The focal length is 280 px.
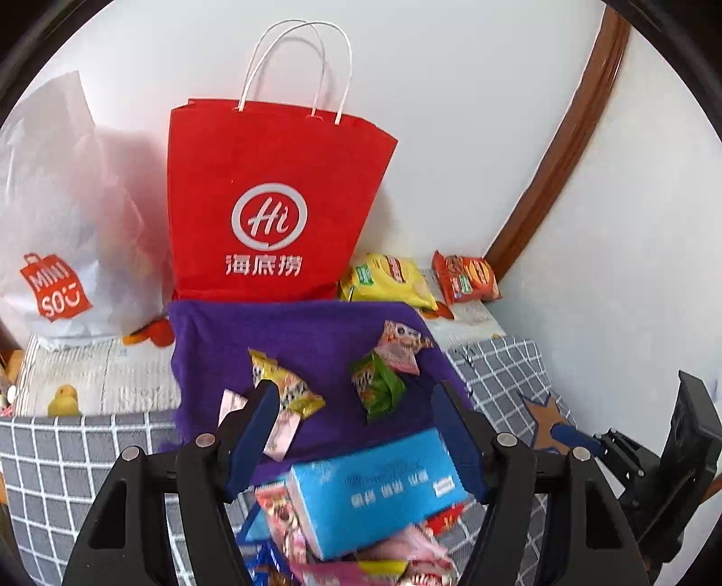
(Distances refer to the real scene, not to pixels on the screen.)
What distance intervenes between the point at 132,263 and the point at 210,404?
0.597ft

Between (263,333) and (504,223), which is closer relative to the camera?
(263,333)

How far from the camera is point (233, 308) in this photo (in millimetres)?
329

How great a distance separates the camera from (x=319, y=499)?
0.610 feet

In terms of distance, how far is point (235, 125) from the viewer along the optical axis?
0.188 m

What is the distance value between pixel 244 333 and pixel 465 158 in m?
0.468

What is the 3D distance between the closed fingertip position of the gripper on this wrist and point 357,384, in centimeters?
19.9

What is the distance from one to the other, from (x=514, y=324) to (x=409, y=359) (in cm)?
45.9

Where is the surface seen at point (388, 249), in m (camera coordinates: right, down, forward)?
(0.064, -0.128, 0.534)

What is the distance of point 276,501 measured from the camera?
20.5 centimetres

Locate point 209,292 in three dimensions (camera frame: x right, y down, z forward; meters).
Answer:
(-0.188, -0.028, 0.320)

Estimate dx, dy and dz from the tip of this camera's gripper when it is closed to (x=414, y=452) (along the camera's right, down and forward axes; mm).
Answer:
(56, 98, 109)

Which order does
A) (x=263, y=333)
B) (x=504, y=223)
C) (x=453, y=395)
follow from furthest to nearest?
(x=504, y=223) > (x=263, y=333) > (x=453, y=395)

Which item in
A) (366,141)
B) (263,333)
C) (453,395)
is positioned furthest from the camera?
(263,333)

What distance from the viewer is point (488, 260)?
66.7cm

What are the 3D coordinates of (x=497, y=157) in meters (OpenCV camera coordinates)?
(0.282, -0.312, 0.434)

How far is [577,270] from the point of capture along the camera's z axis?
1.547 ft

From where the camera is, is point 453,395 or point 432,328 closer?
point 453,395

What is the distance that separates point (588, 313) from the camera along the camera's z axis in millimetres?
454

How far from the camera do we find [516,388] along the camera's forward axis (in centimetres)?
42.8

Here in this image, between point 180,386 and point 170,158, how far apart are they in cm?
22.4

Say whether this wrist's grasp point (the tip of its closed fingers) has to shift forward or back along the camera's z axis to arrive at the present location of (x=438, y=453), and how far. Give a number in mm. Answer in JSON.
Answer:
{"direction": "forward", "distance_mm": 116}

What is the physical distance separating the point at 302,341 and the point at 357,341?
0.257 ft

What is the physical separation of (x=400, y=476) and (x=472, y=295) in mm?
459

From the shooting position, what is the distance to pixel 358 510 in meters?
0.186

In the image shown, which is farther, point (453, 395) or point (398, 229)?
point (398, 229)

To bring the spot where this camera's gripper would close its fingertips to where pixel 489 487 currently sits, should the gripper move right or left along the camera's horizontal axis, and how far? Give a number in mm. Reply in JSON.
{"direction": "right", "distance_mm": 37}
